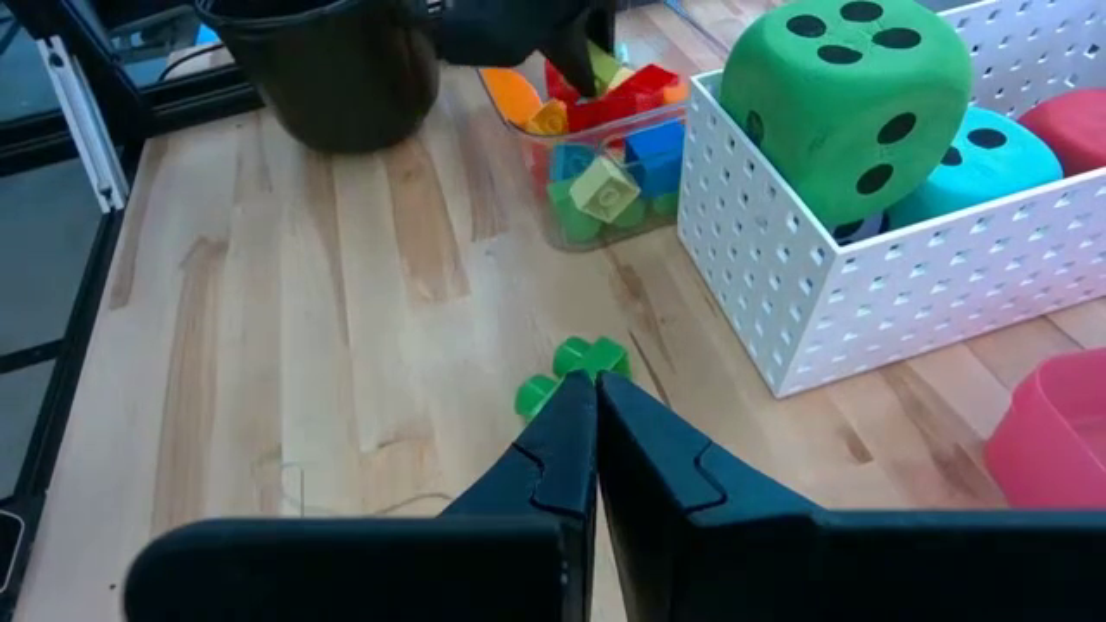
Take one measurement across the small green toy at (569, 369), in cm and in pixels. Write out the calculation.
Real span ≈ 6.3 cm
Edge pixels: (517, 393), (622, 347)
Apparent span = √((622 − 517)² + (393 − 347)²) = 115 px
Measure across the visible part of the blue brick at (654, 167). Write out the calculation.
Real span ≈ 4.6 cm
Edge pixels: (654, 126), (654, 197)
Apparent span = 197 − 126 = 71 px
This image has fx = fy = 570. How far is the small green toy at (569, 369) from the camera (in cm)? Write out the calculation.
Depth = focal length × real span ÷ apparent span = 570 × 6.3 ÷ 115 = 31.2 cm
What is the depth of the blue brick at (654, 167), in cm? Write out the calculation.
Depth = focal length × real span ÷ apparent span = 570 × 4.6 ÷ 71 = 36.9 cm
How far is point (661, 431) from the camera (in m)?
0.08
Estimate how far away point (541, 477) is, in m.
0.07
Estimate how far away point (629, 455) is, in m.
0.08
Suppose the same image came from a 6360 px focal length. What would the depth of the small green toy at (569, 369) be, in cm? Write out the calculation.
Depth = focal length × real span ÷ apparent span = 6360 × 6.3 ÷ 115 = 348.4 cm
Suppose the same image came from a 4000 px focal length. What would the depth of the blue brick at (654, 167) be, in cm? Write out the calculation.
Depth = focal length × real span ÷ apparent span = 4000 × 4.6 ÷ 71 = 259.2 cm
